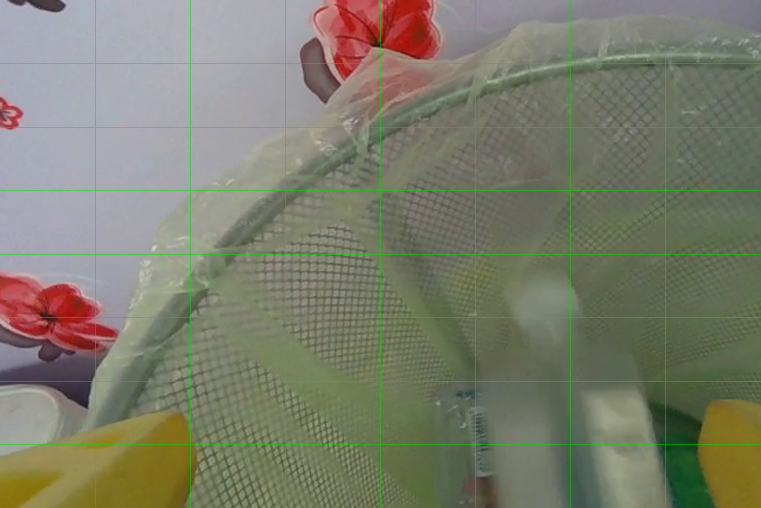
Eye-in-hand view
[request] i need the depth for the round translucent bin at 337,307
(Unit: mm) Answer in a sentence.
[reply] Looking through the camera, the round translucent bin at 337,307 is about 194 millimetres away.
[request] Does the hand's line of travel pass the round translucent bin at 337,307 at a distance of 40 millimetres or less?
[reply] No
